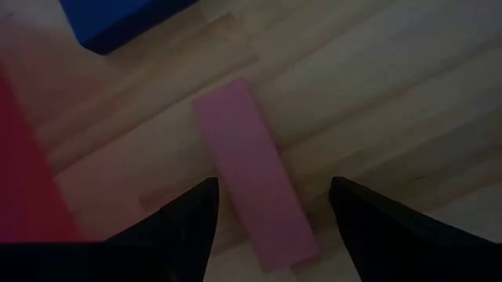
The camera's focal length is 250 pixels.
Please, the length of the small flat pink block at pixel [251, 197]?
Around 7.7 cm.
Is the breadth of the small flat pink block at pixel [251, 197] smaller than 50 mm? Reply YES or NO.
YES.
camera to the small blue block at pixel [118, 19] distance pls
Around 10.7 cm.
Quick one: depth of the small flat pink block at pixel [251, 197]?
Around 10.2 cm.
